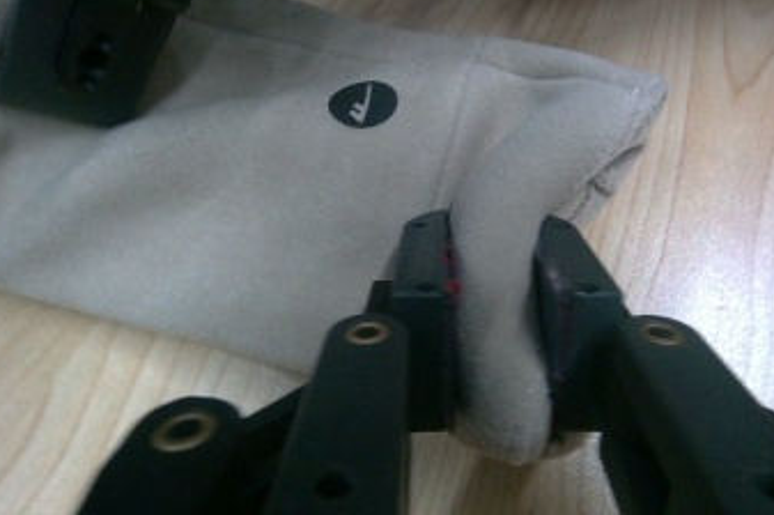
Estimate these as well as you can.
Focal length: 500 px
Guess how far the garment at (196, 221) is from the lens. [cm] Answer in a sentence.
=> From the viewpoint of this photo, the garment at (196, 221) is 11.1 centimetres away.
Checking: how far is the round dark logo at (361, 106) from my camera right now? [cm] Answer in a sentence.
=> The round dark logo at (361, 106) is at a depth of 12.7 centimetres.
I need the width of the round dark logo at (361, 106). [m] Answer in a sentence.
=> The round dark logo at (361, 106) has a width of 0.017 metres.
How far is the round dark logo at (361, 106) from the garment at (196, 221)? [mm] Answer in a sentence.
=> Measured in 3D, the distance from the round dark logo at (361, 106) to the garment at (196, 221) is 48 millimetres.
